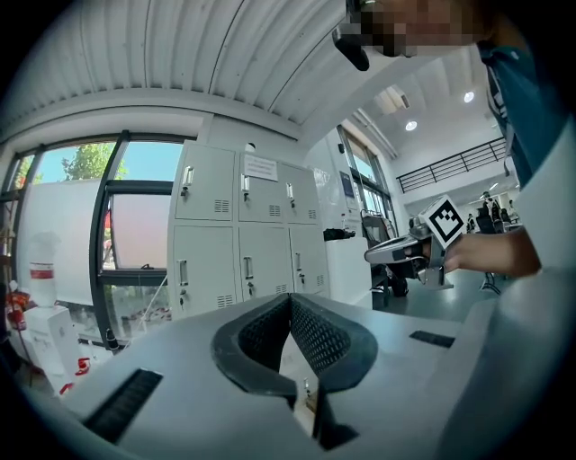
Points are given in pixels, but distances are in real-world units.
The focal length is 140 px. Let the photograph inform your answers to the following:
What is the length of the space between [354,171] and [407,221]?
414.5 cm

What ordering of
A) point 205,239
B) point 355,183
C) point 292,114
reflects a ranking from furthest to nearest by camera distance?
point 355,183
point 292,114
point 205,239

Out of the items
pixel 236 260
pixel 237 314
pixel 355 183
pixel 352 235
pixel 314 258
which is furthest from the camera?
pixel 355 183

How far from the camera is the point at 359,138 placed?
430.3cm

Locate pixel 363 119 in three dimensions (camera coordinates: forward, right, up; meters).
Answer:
(3.682, 2.658, 3.883)

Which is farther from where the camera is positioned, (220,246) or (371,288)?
(371,288)

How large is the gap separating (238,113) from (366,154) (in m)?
5.203

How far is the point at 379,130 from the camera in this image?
401.2 cm

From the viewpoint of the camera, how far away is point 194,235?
1.786 ft

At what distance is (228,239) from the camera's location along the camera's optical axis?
62.3 cm

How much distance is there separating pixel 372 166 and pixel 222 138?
5316 millimetres

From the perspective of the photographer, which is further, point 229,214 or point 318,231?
point 318,231

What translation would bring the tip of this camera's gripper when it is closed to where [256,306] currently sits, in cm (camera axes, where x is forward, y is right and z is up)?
(-2.4, -3.0, -0.1)

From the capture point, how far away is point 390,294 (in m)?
1.906

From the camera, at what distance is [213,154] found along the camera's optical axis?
65.2cm

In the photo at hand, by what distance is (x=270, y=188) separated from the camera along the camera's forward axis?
2.666 ft

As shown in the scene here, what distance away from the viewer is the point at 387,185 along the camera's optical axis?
4904mm

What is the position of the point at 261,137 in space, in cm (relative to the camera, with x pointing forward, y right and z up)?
(146.6, -32.6, 112.0)

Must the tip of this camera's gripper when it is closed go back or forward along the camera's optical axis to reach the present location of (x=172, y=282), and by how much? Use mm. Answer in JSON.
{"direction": "forward", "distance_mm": 342}

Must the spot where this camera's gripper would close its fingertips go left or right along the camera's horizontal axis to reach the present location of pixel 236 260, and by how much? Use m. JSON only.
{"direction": "left", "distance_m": 0.259}

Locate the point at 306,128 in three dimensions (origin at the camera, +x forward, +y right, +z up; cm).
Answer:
(167.9, 26.2, 143.8)

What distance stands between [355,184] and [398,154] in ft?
16.519

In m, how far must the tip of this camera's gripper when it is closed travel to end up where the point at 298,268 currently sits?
0.718

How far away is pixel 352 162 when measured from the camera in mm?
3249

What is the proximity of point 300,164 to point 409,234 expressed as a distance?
1.736 metres

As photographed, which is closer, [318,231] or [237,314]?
[237,314]

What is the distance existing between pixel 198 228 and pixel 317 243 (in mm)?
728
